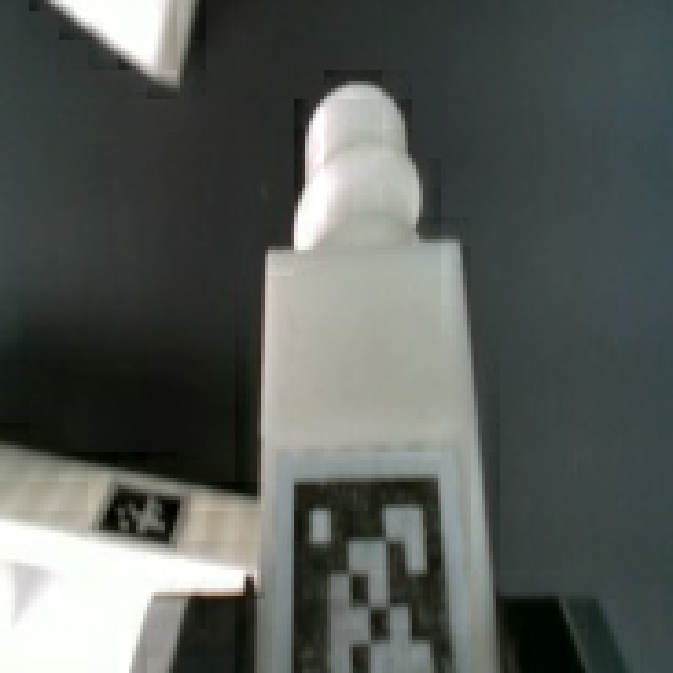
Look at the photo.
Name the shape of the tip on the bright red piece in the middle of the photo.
The piece is white; its tip is rounded.

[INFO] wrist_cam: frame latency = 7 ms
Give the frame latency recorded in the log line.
The recorded frame latency is 7 ms.

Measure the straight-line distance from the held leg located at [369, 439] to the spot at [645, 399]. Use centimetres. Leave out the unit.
16

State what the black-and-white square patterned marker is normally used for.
It is normally used to let a camera identify an object and track its position and orientation.

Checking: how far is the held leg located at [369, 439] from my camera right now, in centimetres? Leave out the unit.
8

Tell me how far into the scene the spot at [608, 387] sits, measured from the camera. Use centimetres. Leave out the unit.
20

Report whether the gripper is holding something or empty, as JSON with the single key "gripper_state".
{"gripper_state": "holding something"}

